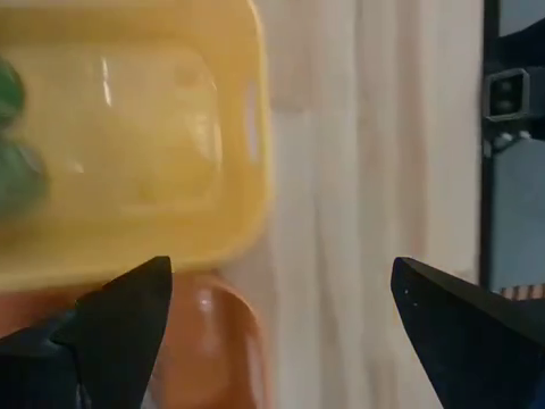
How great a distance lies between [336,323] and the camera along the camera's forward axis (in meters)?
0.39

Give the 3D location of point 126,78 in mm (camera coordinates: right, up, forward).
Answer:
(-127, 109, 312)

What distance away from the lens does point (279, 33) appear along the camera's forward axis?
34.2cm

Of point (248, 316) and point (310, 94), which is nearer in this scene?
point (248, 316)

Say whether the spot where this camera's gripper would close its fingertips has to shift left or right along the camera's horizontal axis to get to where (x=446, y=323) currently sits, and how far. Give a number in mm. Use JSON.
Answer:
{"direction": "right", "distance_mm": 36}

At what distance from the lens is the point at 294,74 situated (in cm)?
34.9

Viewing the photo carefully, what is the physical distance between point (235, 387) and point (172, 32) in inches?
13.18

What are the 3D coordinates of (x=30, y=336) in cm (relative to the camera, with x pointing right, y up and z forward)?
(-4.0, -2.2, 5.8)

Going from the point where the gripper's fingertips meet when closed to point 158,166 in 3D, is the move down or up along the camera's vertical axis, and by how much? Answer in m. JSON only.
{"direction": "up", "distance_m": 0.054}

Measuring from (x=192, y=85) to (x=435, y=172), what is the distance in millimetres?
262

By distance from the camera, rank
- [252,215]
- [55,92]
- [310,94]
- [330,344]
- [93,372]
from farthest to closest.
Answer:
[330,344]
[310,94]
[55,92]
[252,215]
[93,372]

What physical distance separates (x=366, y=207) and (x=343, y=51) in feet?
0.51

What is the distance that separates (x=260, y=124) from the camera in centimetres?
23.2

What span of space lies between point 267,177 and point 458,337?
6.51 inches

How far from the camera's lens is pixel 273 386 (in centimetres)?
38.1

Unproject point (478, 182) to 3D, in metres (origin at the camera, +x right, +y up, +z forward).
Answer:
(0.221, 0.024, 0.407)

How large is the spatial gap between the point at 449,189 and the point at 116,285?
15.38 inches

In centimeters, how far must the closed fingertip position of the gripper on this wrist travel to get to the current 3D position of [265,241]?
25.3

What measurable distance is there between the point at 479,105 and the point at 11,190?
440 mm

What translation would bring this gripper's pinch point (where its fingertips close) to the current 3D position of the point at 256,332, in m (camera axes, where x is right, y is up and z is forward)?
(-0.015, -0.068, 0.142)

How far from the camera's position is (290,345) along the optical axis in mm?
381

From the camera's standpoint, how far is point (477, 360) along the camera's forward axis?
0.07m

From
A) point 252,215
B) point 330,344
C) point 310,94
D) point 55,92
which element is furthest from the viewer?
point 330,344

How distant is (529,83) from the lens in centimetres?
34.4

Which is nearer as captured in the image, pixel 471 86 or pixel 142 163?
pixel 142 163

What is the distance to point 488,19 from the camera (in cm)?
38.8

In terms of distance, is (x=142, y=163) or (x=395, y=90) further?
(x=395, y=90)
